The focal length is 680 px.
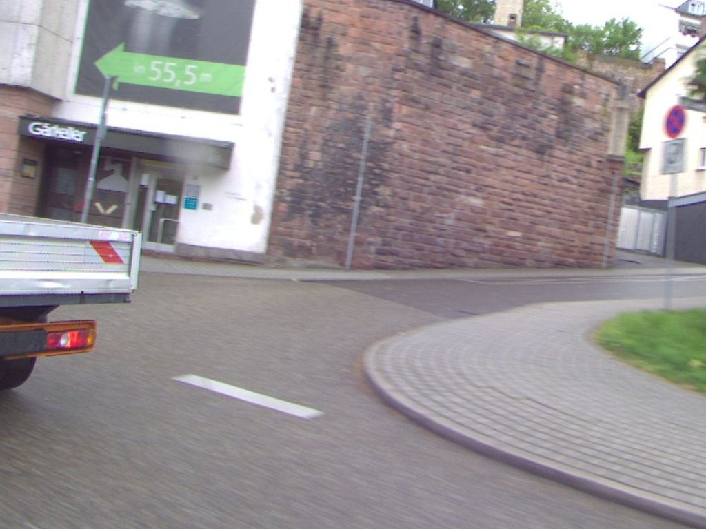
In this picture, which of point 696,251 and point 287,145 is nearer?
point 287,145

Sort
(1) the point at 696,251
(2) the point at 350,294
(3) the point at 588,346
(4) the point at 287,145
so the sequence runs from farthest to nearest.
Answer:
(1) the point at 696,251 > (4) the point at 287,145 > (2) the point at 350,294 > (3) the point at 588,346

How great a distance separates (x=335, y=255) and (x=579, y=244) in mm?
8261

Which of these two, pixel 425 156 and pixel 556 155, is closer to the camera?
pixel 425 156

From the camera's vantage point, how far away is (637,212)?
33.4 m

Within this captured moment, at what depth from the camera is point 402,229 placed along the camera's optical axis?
61.1ft

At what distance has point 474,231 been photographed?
64.1ft

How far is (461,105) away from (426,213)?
3158 mm

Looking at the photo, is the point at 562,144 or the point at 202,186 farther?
the point at 562,144

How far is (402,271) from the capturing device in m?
18.6

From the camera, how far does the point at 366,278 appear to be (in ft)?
55.7

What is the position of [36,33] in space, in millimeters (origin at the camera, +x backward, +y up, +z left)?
(-18979, 5751, 7979)

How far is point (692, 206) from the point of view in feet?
99.3

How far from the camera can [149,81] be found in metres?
19.6

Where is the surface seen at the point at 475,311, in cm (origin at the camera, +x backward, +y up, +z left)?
(-1188, -80, -217)

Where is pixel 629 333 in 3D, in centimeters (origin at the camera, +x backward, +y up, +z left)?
(-925, -96, -394)

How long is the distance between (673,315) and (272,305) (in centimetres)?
662

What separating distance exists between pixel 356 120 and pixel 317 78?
4.75 feet

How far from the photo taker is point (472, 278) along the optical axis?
59.0 feet

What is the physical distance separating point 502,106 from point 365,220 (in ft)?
17.7

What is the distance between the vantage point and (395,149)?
723 inches

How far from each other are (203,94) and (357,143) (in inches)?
174

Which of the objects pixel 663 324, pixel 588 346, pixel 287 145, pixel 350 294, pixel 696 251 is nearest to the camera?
pixel 588 346
